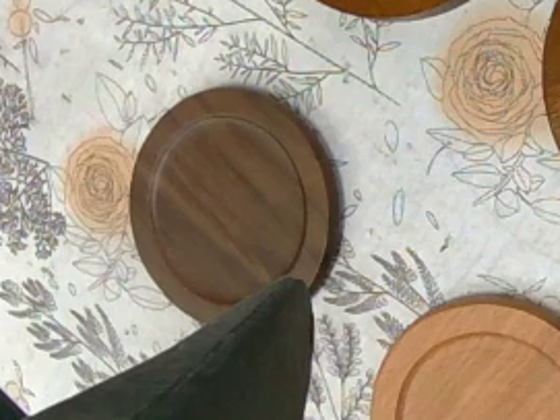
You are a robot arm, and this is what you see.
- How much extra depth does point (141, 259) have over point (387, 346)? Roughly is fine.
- 0.05 meters
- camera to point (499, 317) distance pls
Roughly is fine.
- 0.29 meters
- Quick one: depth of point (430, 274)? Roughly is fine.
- 0.31 meters
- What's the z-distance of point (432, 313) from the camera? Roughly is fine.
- 0.30 meters
